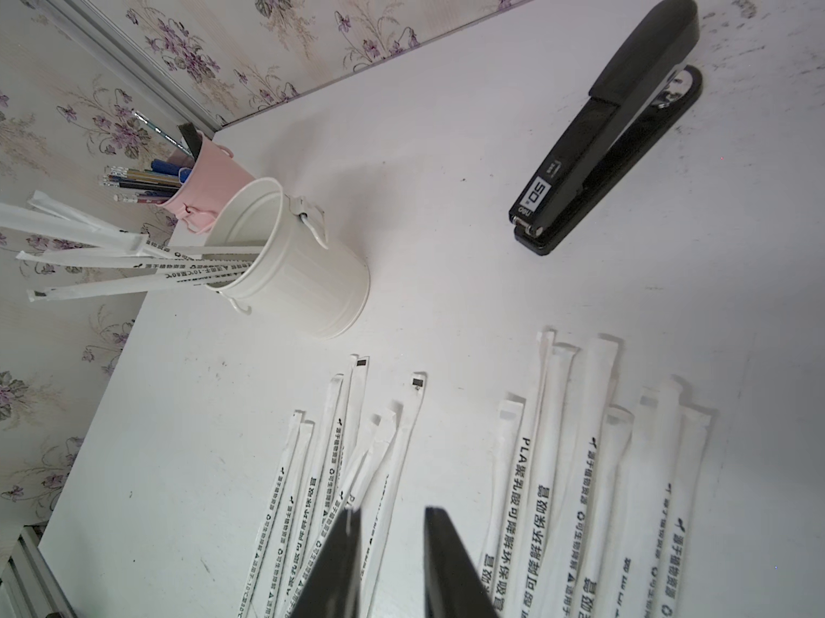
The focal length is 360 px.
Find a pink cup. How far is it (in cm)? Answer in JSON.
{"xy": [217, 178], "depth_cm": 40.6}
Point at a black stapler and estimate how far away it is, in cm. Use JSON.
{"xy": [645, 90], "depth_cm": 21.9}
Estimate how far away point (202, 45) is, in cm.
58.6
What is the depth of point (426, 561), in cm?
8.9
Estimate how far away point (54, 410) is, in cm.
60.2
